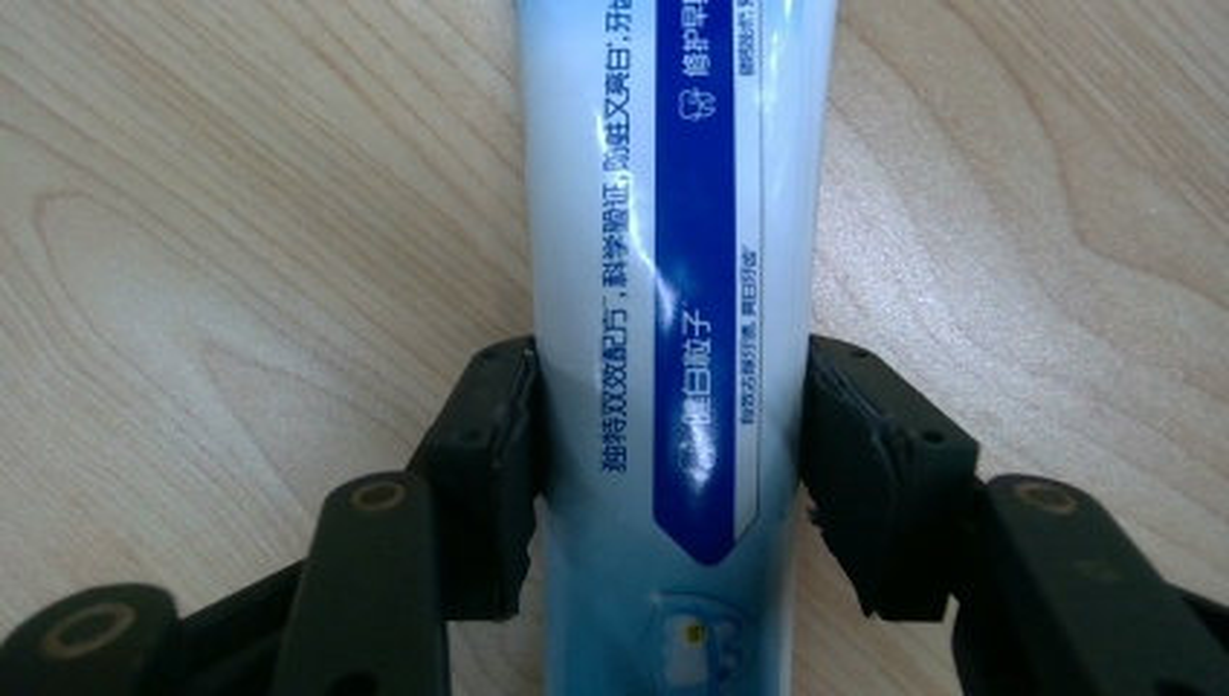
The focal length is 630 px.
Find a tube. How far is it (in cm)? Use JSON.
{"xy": [676, 85], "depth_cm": 7.5}
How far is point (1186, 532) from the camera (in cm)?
10.9
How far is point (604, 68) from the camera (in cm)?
7.6
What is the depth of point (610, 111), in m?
0.076
